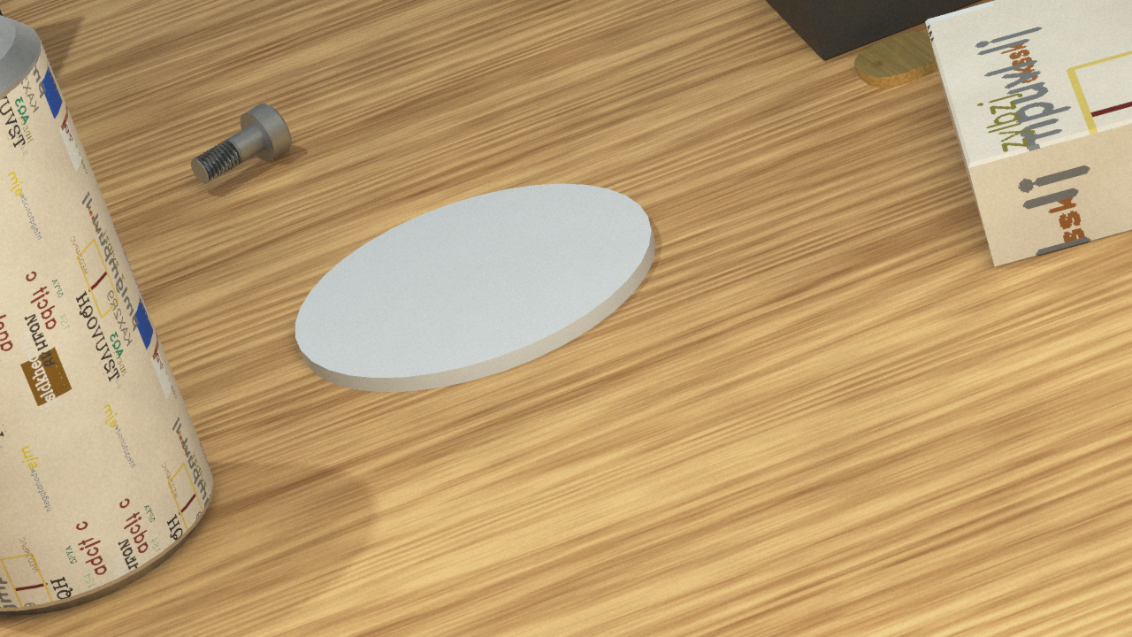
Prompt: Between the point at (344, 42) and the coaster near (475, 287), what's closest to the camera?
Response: the coaster near (475, 287)

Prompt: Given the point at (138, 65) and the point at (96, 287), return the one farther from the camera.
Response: the point at (138, 65)

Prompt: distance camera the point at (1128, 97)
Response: 0.789 metres

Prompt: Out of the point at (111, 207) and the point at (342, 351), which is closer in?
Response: the point at (342, 351)

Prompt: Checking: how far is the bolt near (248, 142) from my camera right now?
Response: 0.962 metres

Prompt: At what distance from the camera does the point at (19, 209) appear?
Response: 0.743 metres

